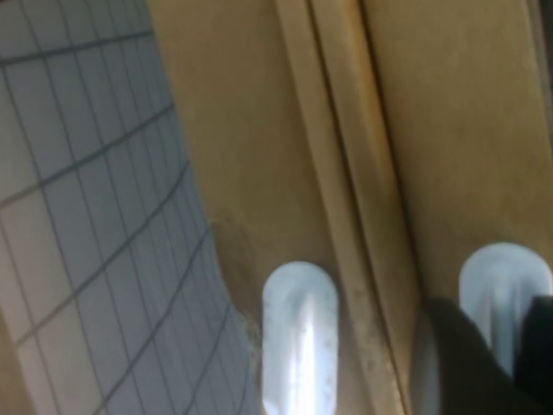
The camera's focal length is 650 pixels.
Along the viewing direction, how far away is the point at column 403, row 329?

12.6 cm

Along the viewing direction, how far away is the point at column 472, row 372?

6.8 cm

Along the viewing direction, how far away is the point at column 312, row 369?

13.1 cm

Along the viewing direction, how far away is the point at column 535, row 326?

10.9 cm

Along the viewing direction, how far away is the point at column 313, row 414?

13.4 cm

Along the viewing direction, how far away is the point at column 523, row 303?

11.3 cm

